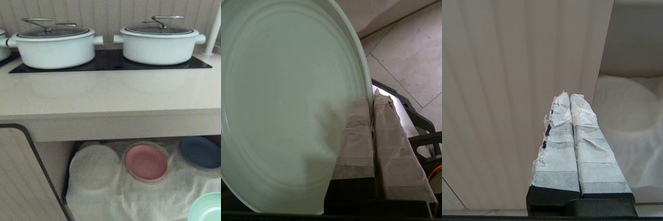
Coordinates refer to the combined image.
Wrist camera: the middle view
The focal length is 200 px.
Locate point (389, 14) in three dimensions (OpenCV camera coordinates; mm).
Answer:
(192, -318, 636)

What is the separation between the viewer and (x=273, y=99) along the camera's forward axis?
228 mm

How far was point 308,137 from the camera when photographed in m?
0.22

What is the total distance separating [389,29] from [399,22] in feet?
0.15

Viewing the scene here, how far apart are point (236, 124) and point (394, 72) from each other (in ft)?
2.33

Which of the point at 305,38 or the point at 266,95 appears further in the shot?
the point at 266,95

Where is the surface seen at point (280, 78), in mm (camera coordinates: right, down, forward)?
(-54, -34, 219)

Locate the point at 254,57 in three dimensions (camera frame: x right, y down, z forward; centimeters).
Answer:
(-8.2, -5.6, 22.2)

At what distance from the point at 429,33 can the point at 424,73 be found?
0.15 meters

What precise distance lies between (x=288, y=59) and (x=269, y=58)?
2.2cm

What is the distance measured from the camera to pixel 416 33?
75.1 centimetres

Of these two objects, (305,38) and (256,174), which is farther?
(256,174)

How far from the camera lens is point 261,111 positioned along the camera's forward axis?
235 mm

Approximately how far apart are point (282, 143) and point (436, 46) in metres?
0.73

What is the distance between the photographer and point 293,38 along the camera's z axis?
0.654 ft

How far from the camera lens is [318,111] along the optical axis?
8.13 inches

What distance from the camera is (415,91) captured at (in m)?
0.78

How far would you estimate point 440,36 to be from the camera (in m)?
0.71

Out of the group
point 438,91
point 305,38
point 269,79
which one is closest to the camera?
point 305,38

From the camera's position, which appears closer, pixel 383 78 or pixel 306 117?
pixel 306 117

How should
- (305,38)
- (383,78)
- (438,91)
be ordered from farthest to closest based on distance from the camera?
(383,78) > (438,91) > (305,38)

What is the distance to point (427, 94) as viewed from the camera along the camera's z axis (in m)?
0.76

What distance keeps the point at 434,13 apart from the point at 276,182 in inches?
31.50
